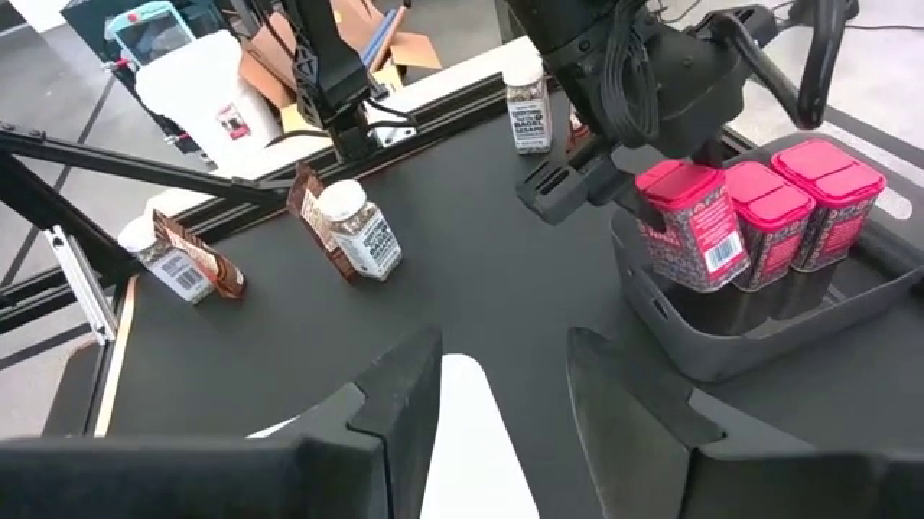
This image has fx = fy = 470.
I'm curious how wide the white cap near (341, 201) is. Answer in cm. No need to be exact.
Close to 4 cm.
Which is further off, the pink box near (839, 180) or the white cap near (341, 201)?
That would be the white cap.
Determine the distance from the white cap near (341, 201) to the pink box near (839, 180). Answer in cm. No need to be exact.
Best guess: 41 cm.
